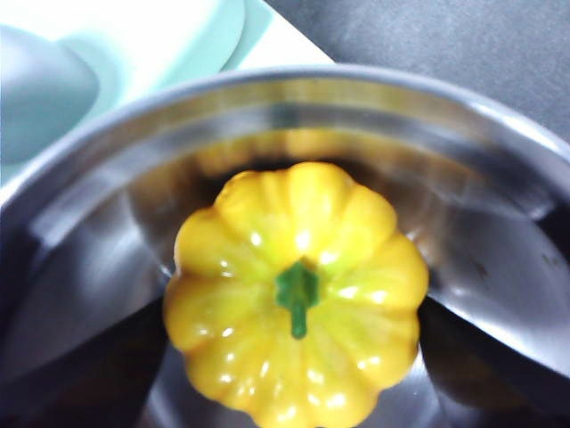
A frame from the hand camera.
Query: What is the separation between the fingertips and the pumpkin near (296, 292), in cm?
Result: Around 2.8cm
